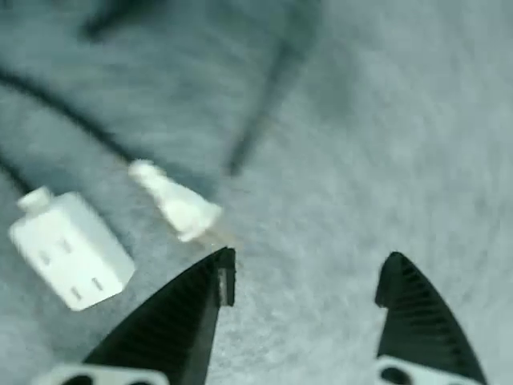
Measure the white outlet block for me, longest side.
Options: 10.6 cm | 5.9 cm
5.9 cm
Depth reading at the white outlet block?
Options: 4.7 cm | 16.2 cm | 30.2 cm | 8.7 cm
16.2 cm
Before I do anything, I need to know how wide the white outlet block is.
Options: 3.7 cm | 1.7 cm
3.7 cm
